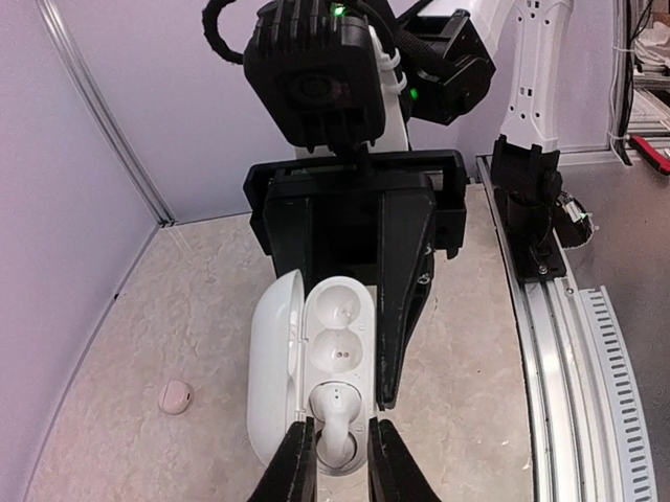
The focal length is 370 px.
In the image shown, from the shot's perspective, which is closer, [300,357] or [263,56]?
[263,56]

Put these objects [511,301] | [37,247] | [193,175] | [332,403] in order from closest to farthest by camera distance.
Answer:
[332,403], [511,301], [37,247], [193,175]

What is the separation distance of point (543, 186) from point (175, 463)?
22.19 inches

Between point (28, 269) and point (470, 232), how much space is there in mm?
749

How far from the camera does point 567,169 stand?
1.838 ft

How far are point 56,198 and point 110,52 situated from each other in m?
0.311

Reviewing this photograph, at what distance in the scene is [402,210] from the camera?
0.135 metres

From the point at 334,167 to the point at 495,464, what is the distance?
0.317 metres

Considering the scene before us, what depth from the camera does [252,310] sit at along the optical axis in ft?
1.752

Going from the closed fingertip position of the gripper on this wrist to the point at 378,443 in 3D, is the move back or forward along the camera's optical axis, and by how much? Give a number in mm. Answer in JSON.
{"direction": "back", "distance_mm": 17}

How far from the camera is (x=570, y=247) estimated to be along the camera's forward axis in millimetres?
446

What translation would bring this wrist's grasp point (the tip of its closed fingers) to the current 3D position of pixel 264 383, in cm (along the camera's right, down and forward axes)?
(-2.3, -1.2, 1.0)

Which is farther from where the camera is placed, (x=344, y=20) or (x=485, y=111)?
(x=485, y=111)

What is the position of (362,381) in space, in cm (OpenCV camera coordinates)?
(0.8, 4.0, 11.0)

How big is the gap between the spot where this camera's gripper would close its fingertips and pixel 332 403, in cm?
1.2

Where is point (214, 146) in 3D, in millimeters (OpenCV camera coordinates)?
(-253, -217, 719)

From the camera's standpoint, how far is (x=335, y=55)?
87 millimetres

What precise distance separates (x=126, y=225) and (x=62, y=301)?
0.810 ft

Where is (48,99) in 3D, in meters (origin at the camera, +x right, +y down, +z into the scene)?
(-0.572, -0.302, 0.536)

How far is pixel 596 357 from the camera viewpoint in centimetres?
32.9

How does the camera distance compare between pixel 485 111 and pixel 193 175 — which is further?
pixel 193 175

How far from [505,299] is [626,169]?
0.388m

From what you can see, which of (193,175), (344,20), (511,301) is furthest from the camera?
(193,175)

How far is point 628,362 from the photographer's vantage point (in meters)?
0.308

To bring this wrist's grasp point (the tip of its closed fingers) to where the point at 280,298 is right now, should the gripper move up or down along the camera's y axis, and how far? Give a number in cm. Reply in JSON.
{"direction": "up", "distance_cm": 3.6}

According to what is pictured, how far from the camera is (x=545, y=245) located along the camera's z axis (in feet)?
1.482

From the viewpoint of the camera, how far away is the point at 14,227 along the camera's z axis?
473 millimetres
